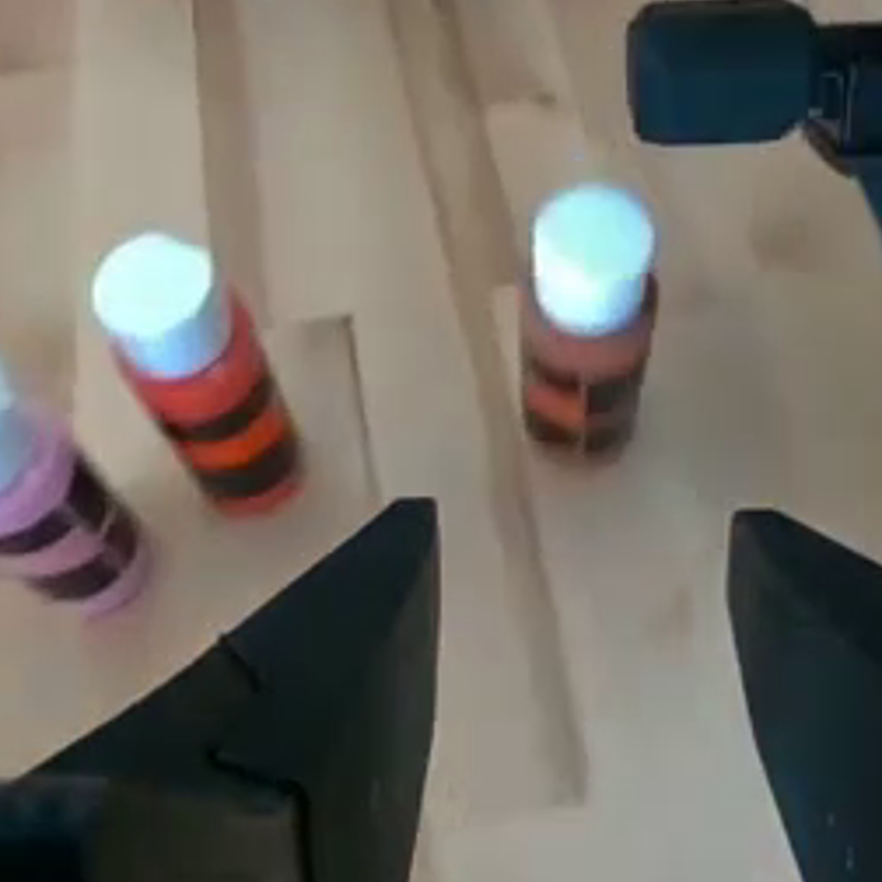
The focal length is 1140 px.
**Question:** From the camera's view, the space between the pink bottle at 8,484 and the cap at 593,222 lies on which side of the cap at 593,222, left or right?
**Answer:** left

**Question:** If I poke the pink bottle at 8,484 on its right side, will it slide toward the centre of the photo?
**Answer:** no

